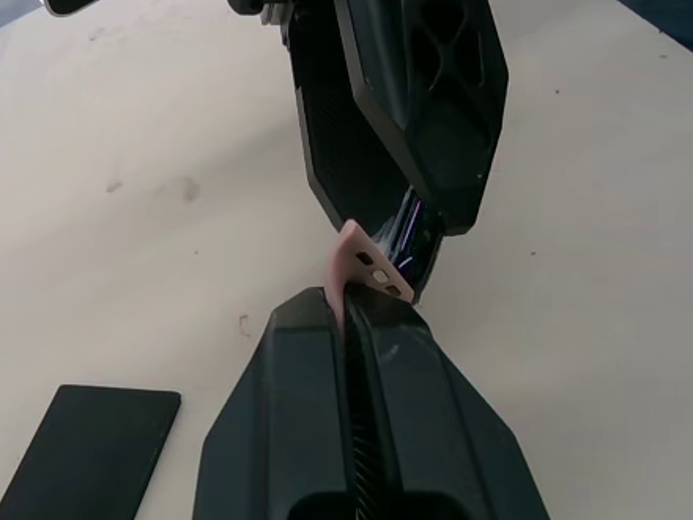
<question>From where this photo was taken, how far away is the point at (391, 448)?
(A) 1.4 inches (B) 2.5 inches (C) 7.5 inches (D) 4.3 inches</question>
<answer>(B)</answer>
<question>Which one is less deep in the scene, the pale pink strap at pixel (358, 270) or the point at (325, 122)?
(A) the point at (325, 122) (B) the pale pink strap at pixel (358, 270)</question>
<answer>(B)</answer>
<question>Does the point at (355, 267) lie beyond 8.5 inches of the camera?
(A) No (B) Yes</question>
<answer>(A)</answer>
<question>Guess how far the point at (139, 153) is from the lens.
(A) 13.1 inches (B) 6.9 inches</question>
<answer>(A)</answer>
